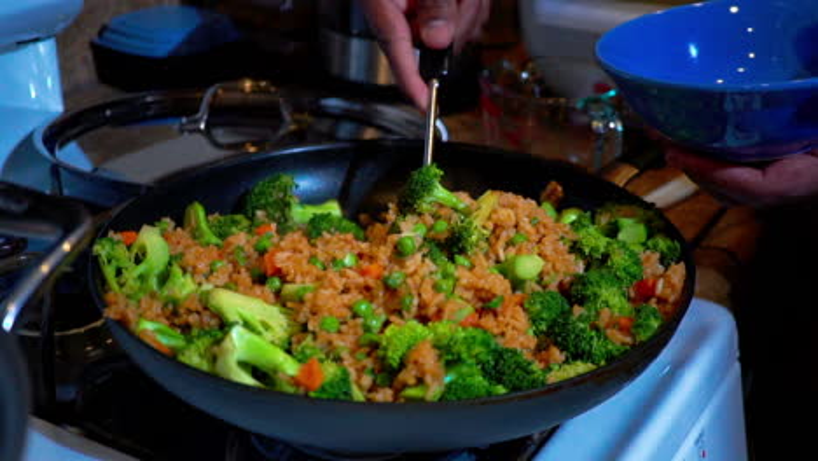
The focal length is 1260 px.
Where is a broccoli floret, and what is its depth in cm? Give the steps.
Pixel: (252, 315)
Edge pixels: (208, 295), (292, 330)
Size in the image = sqrt((292 - 208)^2 + (330 - 295)^2) = 91 px
Real size ≈ 4.5 cm
Distance from the camera = focal length * real size / size in the image = 1260 * 4.5 / 91 = 62.3 cm
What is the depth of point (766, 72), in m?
0.784
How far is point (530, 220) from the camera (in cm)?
71.5
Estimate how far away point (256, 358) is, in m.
0.591
